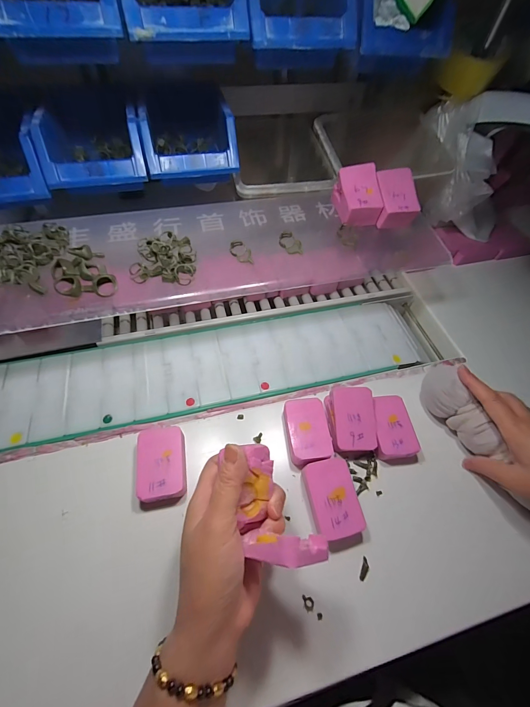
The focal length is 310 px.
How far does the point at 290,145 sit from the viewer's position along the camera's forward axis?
1.935ft

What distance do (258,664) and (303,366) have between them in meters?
0.298

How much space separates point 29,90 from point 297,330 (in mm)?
507

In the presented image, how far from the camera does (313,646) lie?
0.873ft

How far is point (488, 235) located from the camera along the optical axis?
58.4 centimetres

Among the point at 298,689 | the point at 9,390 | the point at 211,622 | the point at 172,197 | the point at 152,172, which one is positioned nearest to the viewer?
the point at 211,622

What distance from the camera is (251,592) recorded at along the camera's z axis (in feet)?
0.748

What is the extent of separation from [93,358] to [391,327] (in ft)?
1.386

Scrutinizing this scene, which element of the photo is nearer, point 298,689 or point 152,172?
point 298,689

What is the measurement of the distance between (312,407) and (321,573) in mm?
163

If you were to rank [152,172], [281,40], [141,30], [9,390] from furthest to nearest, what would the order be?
[152,172], [9,390], [281,40], [141,30]

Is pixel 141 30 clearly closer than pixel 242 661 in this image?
No

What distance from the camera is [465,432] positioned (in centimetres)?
35.1

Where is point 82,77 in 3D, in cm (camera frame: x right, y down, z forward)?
(-26.9, -40.5, 45.0)

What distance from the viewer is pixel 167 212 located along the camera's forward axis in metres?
0.429

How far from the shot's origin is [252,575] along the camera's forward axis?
0.233m

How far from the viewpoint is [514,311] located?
2.810ft

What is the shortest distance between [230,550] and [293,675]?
0.488 ft

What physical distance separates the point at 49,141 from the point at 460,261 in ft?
2.169

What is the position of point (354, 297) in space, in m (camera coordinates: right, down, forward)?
(0.147, -0.091, 0.501)

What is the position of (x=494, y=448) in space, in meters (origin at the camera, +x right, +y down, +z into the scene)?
(0.249, 0.103, 0.333)

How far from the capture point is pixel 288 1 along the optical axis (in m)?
0.427

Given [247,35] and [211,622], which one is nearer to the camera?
[211,622]
